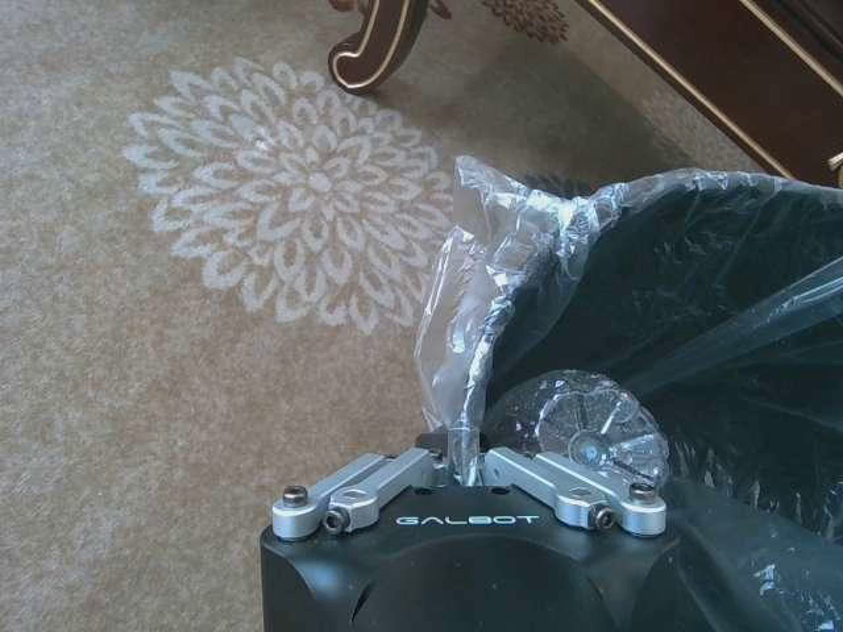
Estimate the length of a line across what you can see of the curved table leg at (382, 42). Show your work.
Actual size ≈ 6.9 cm
Opposite edges: (363, 27), (403, 59)
Size in the image = √((403 - 363)² + (59 - 27)²) = 51 px
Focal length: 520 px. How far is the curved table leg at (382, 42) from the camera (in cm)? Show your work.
Distance = focal length × actual size / size in the image = 520 × 6.9 / 51 = 70.4 cm
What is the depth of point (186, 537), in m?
0.454
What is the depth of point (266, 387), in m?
0.545
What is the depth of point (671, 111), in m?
1.348
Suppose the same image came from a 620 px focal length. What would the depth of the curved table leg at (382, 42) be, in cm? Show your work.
Distance = focal length × actual size / size in the image = 620 × 6.9 / 51 = 83.9 cm
